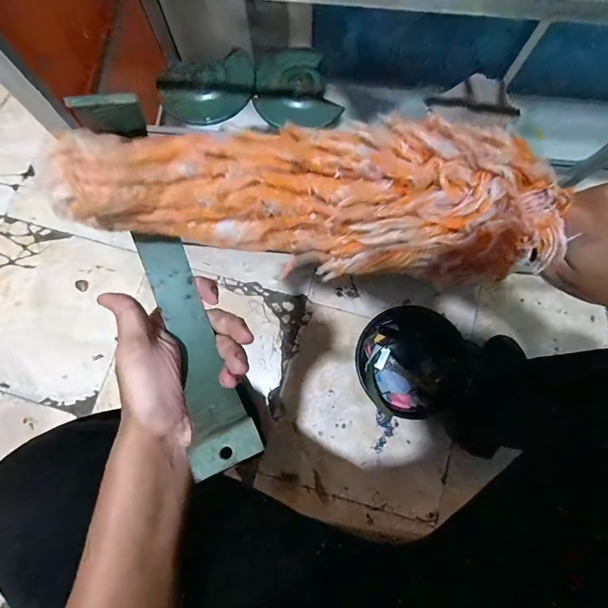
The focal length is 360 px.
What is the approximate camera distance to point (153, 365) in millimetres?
243

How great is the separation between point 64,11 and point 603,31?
0.863 meters

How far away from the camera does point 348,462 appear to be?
79.7cm

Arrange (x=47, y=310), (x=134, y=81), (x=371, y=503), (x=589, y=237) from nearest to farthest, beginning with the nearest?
(x=589, y=237) → (x=134, y=81) → (x=371, y=503) → (x=47, y=310)

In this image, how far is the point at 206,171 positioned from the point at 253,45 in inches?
29.29

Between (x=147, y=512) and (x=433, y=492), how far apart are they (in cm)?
70.7

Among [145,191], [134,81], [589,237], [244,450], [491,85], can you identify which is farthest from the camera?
[134,81]

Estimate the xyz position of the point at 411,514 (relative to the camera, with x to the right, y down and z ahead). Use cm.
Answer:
(23.5, 45.9, 77.6)

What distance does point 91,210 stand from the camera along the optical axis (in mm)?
206

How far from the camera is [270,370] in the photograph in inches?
33.01

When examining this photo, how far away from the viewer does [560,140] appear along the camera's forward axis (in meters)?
0.810

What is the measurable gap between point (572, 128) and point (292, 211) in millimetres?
860

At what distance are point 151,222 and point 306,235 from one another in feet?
0.333

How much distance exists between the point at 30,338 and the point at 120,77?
63.7 centimetres

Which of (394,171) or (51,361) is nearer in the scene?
(394,171)

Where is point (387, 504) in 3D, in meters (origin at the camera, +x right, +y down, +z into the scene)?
(0.183, 0.440, 0.781)

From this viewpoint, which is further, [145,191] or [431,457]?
[431,457]

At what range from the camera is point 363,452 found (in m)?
0.803

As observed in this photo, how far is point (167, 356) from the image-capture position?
0.827ft

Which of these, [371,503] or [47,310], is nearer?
[371,503]

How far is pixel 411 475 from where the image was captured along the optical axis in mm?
791

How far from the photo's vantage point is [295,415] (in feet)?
2.686

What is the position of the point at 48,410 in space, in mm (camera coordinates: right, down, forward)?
(-599, 249, 834)
